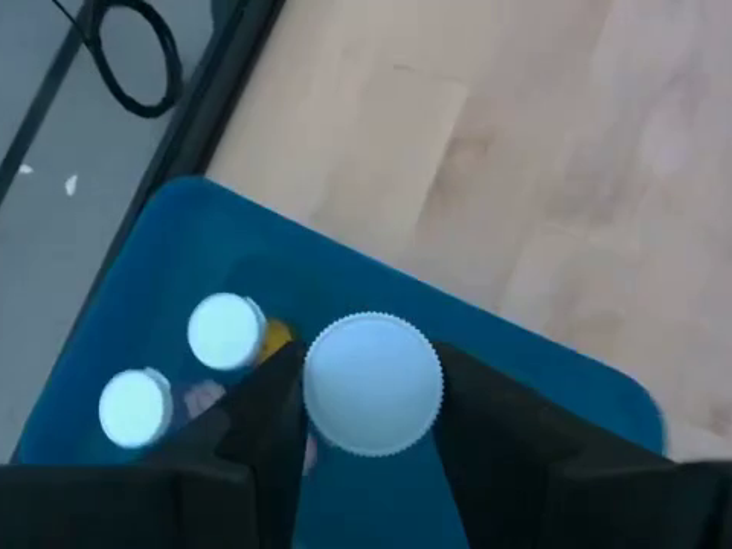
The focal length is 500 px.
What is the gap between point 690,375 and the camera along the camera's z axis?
0.200m

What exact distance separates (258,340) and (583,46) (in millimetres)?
198

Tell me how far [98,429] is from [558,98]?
0.241 m

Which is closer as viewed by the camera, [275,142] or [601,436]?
[601,436]

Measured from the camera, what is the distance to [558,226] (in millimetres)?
219

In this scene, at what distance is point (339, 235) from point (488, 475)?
0.546ft

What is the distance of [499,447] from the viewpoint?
7.3 cm

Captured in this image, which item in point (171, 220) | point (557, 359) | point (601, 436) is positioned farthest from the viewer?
point (171, 220)

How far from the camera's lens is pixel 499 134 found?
231 millimetres

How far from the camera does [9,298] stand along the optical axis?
3.877 feet

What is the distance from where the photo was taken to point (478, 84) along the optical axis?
23.8cm

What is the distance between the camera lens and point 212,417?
0.070 m

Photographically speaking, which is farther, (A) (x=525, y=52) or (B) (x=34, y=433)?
(A) (x=525, y=52)

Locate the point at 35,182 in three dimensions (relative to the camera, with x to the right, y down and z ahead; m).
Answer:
(-0.881, -0.247, 1.241)

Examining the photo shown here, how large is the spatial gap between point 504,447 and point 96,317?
15.4 cm

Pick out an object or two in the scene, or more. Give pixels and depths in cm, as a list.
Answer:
- blue bin (580, 382): 15.9 cm
- white cap (369, 380): 9.3 cm

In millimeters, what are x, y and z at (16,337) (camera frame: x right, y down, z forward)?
(-873, 158, 1152)

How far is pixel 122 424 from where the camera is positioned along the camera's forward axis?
0.162 metres
